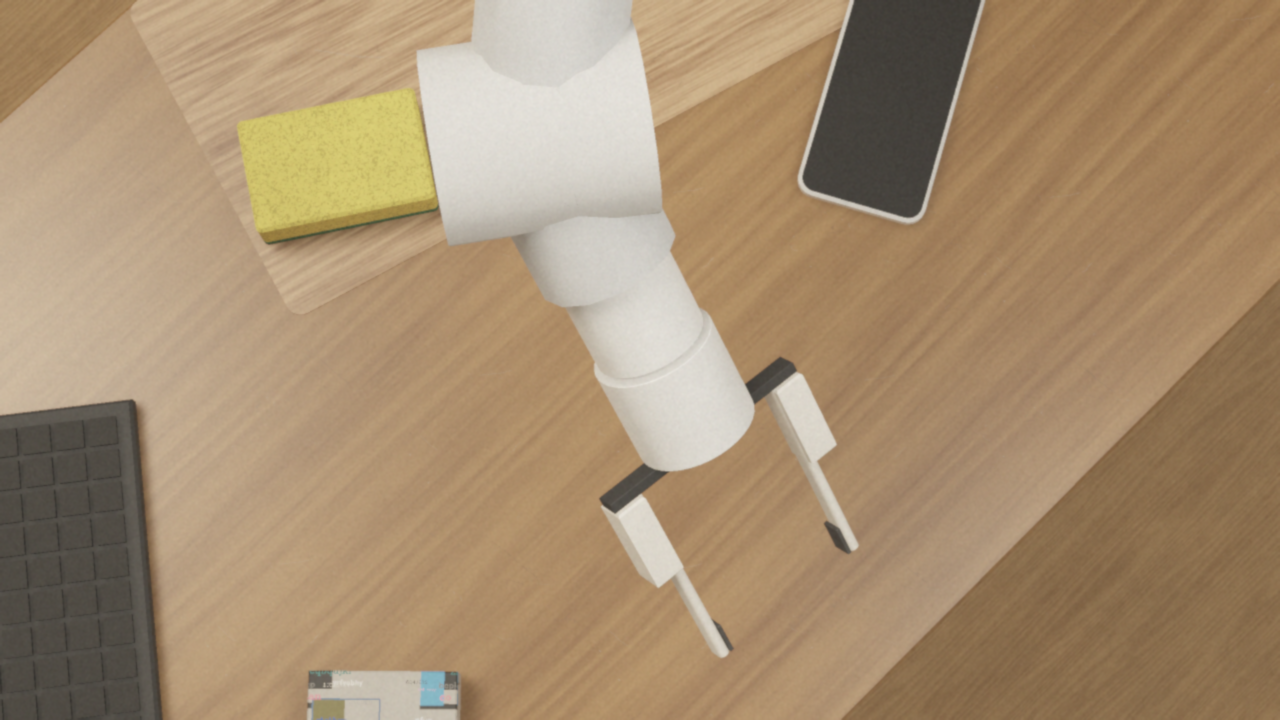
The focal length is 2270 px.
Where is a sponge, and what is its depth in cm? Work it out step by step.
Location: (337, 166)
Opposite edges: (325, 105), (349, 228)
Size in the image = √((349 - 325)² + (228 - 105)²) = 125 px
Physical size ≈ 7.2 cm
Depth = focal length · physical size / size in the image = 2270 · 7.2 / 125 = 130.8 cm
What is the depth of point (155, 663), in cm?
127.9
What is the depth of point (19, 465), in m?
1.295
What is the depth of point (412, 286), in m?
1.332
